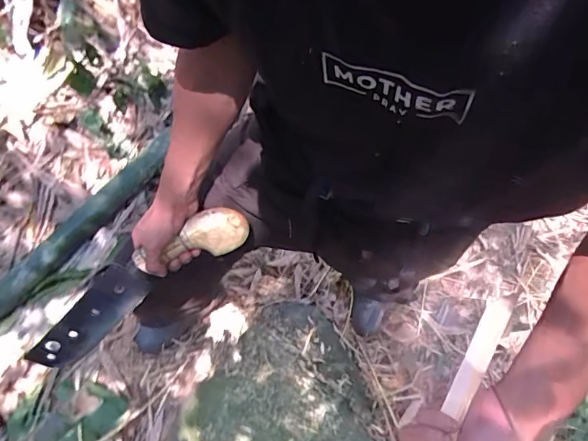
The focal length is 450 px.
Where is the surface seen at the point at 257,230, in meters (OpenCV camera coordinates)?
(-0.055, 0.015, 0.688)

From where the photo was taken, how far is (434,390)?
1.337 metres

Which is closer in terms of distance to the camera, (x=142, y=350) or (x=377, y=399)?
(x=142, y=350)

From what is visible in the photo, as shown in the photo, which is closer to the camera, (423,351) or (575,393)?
(575,393)

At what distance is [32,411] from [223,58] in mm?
960

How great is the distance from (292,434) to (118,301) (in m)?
0.527

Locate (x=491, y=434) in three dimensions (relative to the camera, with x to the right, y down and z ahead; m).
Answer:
(0.181, 0.197, 0.416)

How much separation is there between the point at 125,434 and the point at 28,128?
87.3 centimetres

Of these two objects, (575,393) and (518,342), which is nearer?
(575,393)

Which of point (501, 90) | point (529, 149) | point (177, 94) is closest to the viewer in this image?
point (501, 90)

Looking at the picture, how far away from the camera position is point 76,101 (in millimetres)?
1318

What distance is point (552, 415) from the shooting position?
40.5cm

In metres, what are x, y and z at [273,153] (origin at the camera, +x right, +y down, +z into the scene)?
(-0.027, -0.087, 0.589)

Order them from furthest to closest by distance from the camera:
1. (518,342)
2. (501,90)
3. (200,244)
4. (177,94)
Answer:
(518,342)
(200,244)
(177,94)
(501,90)

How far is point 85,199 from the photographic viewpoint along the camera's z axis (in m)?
1.270

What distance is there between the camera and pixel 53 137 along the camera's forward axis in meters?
1.287

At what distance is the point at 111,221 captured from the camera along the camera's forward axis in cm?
126.5

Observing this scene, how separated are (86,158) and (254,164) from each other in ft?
2.843

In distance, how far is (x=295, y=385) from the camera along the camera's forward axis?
39.89 inches

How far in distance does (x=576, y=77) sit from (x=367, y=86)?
0.380 ft

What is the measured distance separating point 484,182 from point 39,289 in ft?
3.809

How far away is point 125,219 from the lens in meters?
1.275

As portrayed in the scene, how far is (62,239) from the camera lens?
120.9 centimetres
